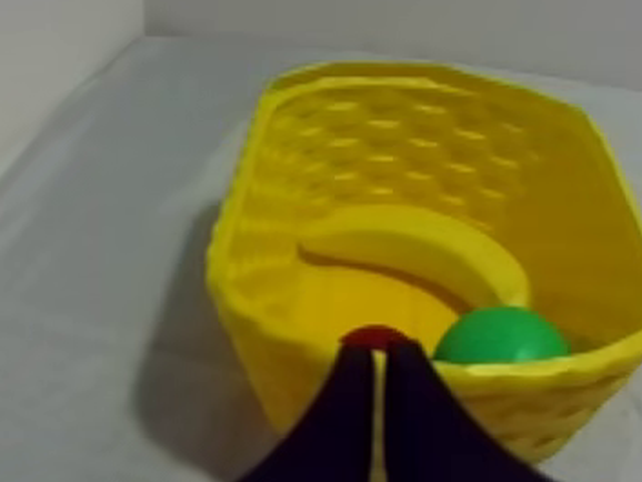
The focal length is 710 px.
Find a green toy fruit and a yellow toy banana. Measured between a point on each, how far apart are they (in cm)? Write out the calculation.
Green toy fruit: at (497, 335), depth ≈ 30.4 cm
Yellow toy banana: at (395, 237), depth ≈ 42.5 cm
Offset in the image plane ≈ 5.5 cm
Depth offset = 42.5 − 30.4 = 12.1 cm
Distance = √(offset in the image plane² + depth offset²) = √(5.5² + 12.1²) = 13.3 cm
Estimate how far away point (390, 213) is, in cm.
44.0
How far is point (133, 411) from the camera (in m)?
0.329
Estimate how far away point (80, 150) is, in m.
0.532
